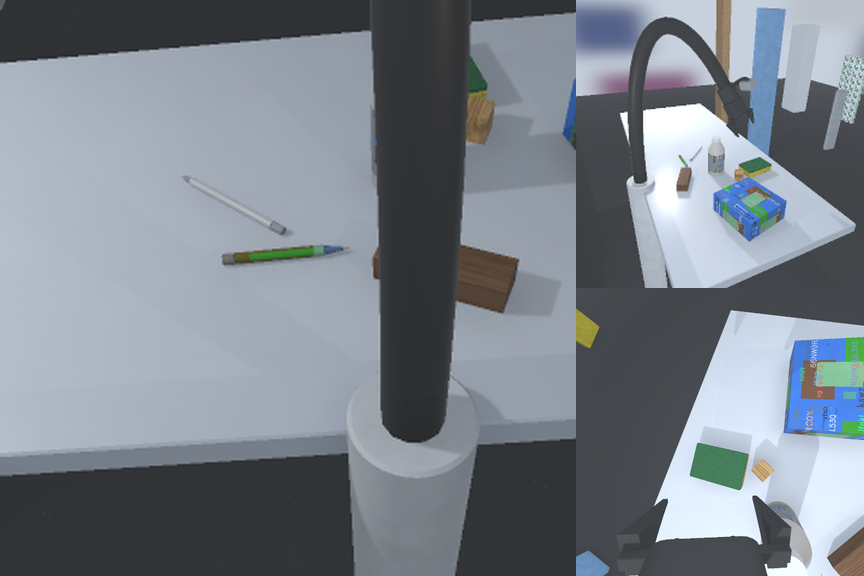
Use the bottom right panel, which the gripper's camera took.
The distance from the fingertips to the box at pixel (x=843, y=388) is 25 centimetres.
